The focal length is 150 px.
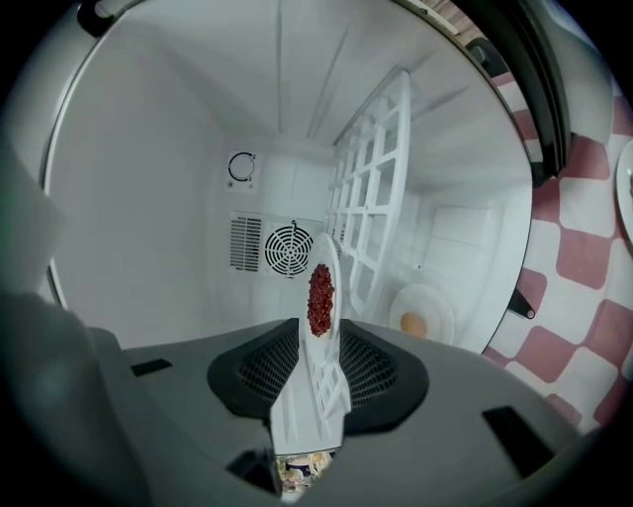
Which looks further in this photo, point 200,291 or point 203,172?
point 200,291

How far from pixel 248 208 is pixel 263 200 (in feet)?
0.08

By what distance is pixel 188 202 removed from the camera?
13.9cm

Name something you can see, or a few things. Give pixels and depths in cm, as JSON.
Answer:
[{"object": "bun plate", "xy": [420, 320], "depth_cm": 22.9}]

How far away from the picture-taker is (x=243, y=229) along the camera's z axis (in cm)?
21.5

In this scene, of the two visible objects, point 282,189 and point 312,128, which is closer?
point 312,128

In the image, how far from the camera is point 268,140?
0.587ft

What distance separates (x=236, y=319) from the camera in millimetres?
247

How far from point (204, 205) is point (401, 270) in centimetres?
37.4

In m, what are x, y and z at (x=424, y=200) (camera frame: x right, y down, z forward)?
(0.218, -0.102, 0.256)

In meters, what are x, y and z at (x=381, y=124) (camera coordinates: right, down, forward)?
(0.048, -0.095, 0.087)

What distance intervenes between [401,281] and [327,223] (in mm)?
218

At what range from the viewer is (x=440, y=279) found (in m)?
0.22

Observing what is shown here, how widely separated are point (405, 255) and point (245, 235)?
30.7cm

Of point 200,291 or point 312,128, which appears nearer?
point 312,128

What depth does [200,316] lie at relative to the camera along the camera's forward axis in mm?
180

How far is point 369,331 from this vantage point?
3.38 inches

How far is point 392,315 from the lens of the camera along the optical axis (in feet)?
0.99
